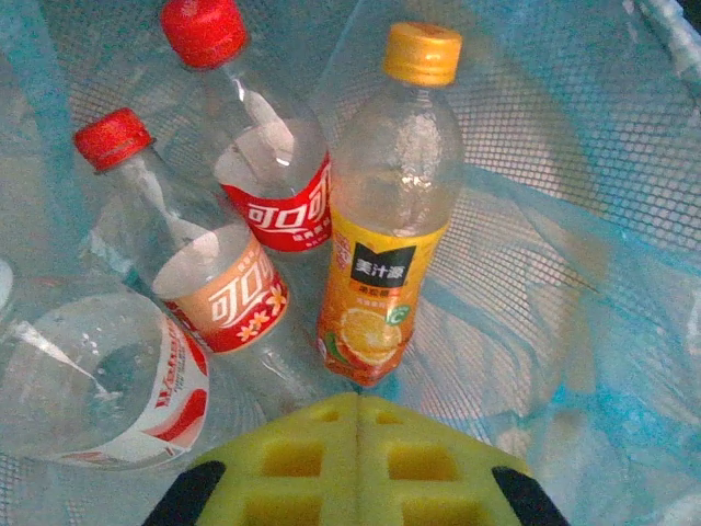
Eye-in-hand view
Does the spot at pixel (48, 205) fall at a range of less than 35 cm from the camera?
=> Yes.
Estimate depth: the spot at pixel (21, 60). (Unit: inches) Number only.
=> 5.5
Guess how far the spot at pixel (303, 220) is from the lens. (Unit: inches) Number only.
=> 9.0
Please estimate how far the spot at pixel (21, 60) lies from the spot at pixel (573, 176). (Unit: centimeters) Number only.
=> 20.4
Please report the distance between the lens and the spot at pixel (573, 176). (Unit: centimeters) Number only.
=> 17.2
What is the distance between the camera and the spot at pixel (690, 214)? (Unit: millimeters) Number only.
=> 137
